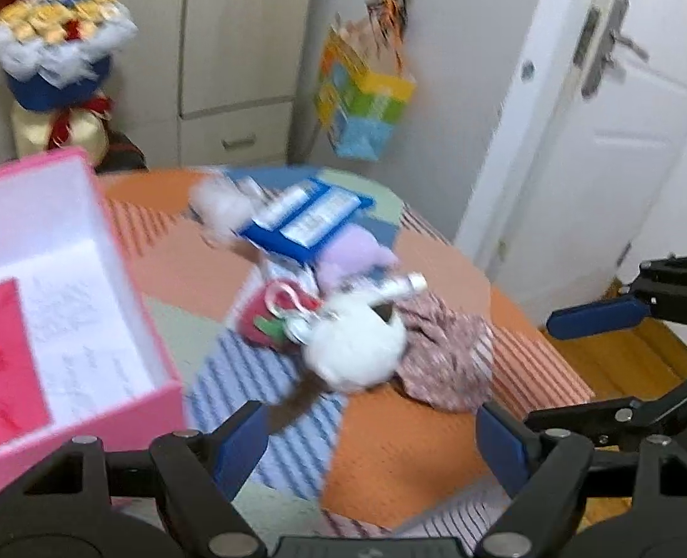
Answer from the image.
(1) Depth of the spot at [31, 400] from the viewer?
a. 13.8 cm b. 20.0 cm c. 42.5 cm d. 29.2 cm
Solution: d
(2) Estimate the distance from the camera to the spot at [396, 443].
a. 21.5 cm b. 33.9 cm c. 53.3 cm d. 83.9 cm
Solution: b
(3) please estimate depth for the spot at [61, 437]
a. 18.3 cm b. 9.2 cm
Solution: a
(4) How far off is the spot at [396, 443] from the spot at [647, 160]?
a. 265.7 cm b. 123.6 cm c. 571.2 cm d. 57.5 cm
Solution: b
